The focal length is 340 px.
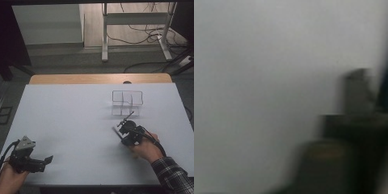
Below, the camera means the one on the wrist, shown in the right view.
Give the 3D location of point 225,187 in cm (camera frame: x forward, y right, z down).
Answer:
(11.8, -2.1, 3.0)

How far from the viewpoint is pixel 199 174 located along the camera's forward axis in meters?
0.120

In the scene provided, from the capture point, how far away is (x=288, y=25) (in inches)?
4.45

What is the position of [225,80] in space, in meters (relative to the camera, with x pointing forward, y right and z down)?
(0.118, -0.021, -0.006)

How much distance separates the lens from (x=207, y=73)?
0.119 m

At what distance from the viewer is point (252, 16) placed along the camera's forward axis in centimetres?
11.6

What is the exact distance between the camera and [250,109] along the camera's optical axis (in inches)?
4.57

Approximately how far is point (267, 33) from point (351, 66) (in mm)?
30

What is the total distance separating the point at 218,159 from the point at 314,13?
2.27 inches

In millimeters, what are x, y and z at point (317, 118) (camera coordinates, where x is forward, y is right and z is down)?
(111, 9, 7)

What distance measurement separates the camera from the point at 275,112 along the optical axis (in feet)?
0.376

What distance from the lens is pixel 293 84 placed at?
113mm

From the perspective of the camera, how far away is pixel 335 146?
7.3cm

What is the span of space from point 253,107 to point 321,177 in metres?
0.056

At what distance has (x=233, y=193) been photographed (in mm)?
118

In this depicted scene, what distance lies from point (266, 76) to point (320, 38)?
0.022 metres

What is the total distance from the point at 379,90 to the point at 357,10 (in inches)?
1.25

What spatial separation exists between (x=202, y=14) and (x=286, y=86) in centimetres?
3.7
